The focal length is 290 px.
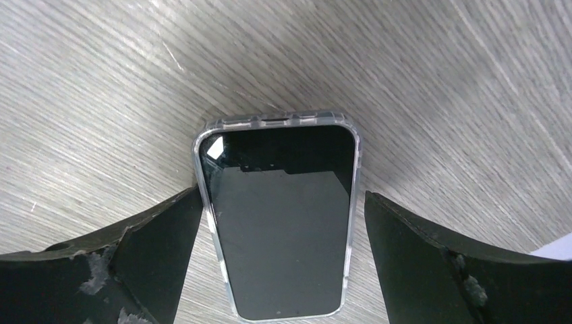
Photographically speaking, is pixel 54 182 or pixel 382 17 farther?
pixel 54 182

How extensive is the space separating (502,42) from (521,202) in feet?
0.337

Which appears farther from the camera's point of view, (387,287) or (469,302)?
(387,287)

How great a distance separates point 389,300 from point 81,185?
155mm

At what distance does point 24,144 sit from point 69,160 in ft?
0.061

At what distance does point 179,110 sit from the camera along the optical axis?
0.129 meters

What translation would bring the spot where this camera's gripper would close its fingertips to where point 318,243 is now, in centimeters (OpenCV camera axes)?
(2.1, 2.9, 1.8)

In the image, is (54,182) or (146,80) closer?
(146,80)

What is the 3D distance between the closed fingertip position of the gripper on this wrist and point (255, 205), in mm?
14

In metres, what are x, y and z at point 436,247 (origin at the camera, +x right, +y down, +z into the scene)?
(0.041, 0.023, 0.079)

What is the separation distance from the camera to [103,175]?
14.5 centimetres

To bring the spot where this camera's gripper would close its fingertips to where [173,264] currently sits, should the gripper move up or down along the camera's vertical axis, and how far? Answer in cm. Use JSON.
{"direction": "down", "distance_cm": 2.4}

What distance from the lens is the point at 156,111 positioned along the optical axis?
0.421 ft

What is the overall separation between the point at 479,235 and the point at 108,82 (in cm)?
22.4

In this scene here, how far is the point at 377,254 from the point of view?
0.129 metres

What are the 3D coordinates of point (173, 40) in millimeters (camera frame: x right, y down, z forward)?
(-45, -48, 112)

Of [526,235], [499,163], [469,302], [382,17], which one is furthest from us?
[526,235]

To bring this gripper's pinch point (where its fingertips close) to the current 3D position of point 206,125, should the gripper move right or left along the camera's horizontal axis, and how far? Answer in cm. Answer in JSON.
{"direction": "left", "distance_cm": 3.4}

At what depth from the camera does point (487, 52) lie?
12.2cm

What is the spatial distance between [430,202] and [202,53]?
143 millimetres

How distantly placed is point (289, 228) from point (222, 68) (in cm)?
8.9

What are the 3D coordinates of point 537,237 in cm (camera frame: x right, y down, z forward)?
(16.5, 5.0, 19.1)

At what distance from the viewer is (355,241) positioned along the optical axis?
182 mm

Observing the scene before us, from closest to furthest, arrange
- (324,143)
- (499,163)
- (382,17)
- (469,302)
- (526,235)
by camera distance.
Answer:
(469,302)
(382,17)
(324,143)
(499,163)
(526,235)

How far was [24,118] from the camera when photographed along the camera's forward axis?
12.6 cm

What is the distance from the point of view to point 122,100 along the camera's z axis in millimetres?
125

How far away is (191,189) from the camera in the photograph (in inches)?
5.62
